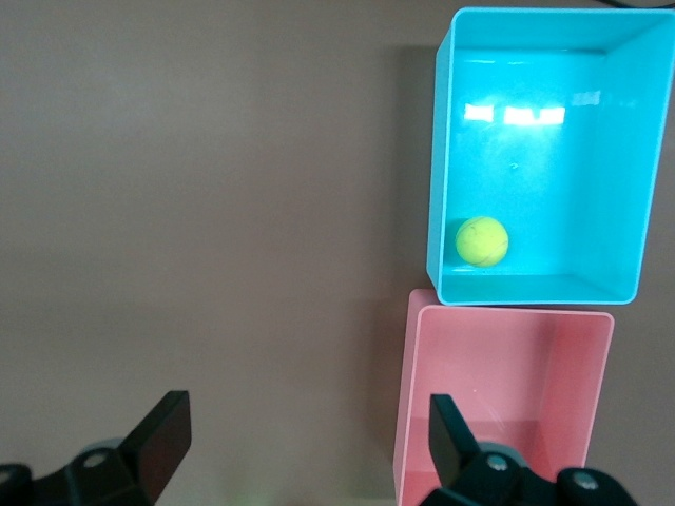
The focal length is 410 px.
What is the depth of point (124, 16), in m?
0.49
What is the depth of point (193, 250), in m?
0.56
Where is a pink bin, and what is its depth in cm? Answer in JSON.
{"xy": [521, 371], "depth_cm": 60.8}
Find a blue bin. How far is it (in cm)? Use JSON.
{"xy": [552, 104], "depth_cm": 53.2}
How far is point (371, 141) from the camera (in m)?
0.53
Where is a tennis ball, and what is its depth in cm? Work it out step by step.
Location: (481, 241)
Edges: (456, 241), (507, 241)
Size in pixels = 507 - 456 = 51 px
Physical size ≈ 6.3 cm
Distance from the camera = focal length · physical size / size in pixels = 410 · 6.3 / 51 = 50.6 cm
